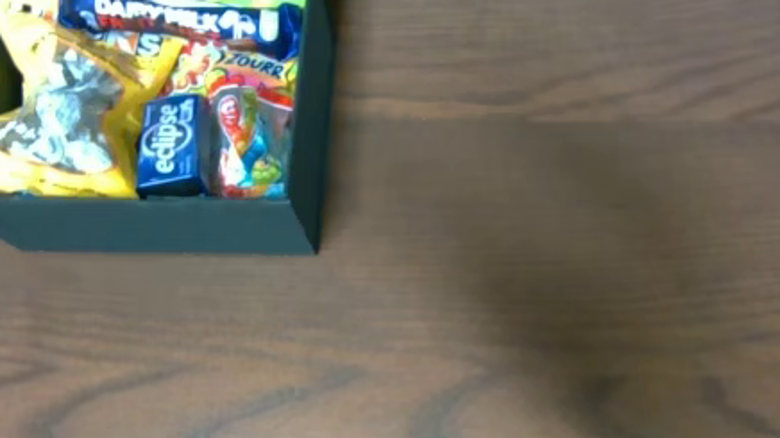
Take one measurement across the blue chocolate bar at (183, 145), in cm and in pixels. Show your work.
Actual span ≈ 4.1 cm
Endpoints: (140, 145), (210, 145)
Apparent span = 210 - 140 = 70 px
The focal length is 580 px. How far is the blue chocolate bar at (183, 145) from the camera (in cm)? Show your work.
Distance = focal length * actual span / apparent span = 580 * 4.1 / 70 = 34.0 cm
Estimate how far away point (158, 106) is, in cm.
36.5
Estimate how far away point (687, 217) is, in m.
0.378
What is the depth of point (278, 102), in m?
0.379
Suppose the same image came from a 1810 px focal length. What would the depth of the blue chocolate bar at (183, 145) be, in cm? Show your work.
Distance = focal length * actual span / apparent span = 1810 * 4.1 / 70 = 106.0 cm
